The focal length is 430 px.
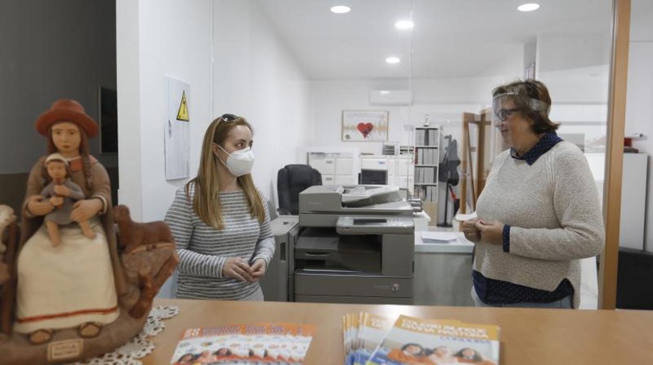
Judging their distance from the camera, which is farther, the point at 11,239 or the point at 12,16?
the point at 12,16

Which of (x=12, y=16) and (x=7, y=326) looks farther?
(x=12, y=16)

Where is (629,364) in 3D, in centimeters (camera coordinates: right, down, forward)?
(58, 35, 83)

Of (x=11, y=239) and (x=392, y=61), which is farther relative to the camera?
(x=392, y=61)

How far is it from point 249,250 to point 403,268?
0.92 m

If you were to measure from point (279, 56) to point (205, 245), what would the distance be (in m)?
2.47

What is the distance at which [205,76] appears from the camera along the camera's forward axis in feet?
8.23

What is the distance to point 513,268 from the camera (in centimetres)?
147

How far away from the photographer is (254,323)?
3.24 ft

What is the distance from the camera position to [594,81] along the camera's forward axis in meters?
2.73

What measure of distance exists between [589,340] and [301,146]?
294 centimetres

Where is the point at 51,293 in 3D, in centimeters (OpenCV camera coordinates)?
(-48, 19, 75)

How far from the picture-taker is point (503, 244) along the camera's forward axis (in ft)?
4.72

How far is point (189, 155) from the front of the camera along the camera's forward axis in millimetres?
2213

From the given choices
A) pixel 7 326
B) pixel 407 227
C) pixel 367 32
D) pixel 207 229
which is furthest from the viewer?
pixel 367 32

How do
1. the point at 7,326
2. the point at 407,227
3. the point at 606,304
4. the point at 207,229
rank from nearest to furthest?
the point at 7,326
the point at 207,229
the point at 407,227
the point at 606,304

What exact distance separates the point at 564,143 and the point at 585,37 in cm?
180

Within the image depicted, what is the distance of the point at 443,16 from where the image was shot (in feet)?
10.4

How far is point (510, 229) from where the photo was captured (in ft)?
4.68

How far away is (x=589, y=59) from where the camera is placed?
9.04ft

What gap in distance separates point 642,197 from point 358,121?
2.04m

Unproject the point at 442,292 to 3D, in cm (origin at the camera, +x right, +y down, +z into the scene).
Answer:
(66, 63, 245)

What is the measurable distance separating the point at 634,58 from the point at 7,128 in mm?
3612
